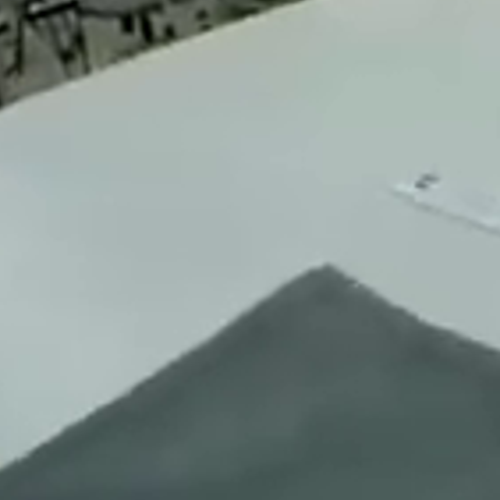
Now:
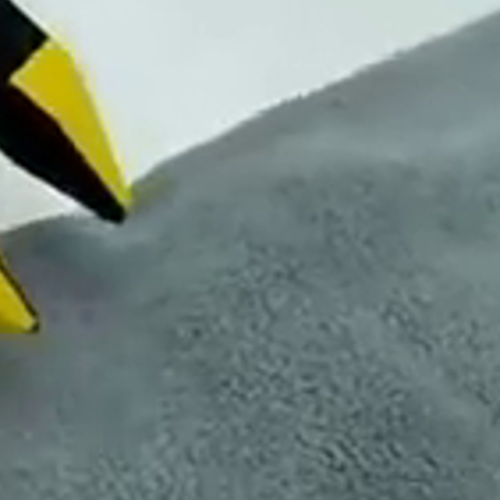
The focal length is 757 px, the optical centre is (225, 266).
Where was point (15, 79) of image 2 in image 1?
out of view
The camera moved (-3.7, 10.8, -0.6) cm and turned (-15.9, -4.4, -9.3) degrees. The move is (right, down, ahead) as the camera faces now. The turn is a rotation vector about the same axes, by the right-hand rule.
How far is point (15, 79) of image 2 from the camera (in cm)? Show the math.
Match in image 1: out of view, so can't triangulate
Depth ≈ 18.6 cm
